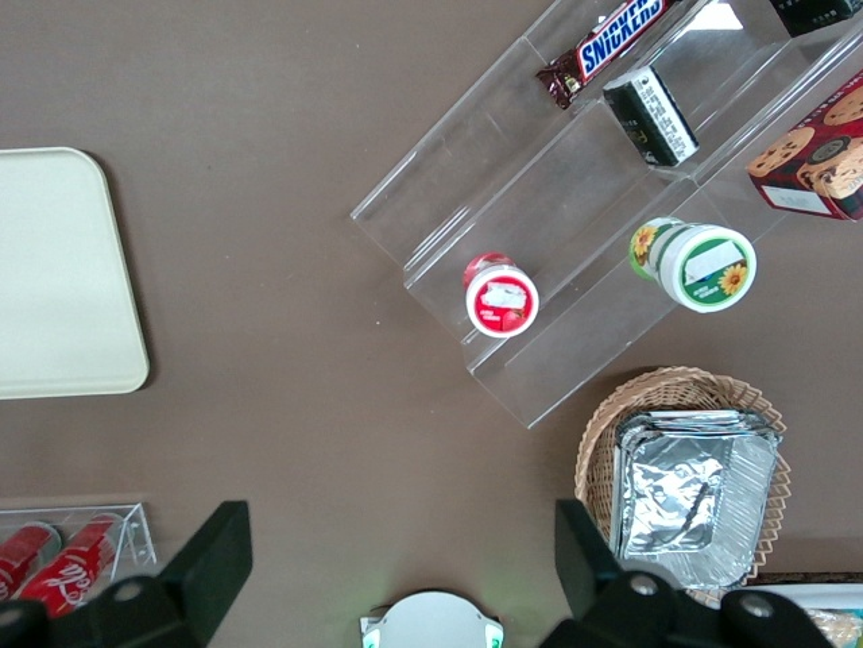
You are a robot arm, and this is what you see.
**Question:** If a caption for this image read 'the green gum is on the left, the red-lidded canister is on the right', would the caption contain an error?
**Answer:** yes

**Question:** Counting pixel columns from the left edge, does the cream tray at <55, 269> come before the middle column?
**Answer:** yes

**Question:** If something were placed exactly halfway between the green gum and the red-lidded canister, would it appear to the left of the green gum?
**Answer:** yes

**Question:** Suppose you stand behind the camera facing the same way. Which shoulder, right or left, is the cream tray at <55, 269> closer to?
**Answer:** left

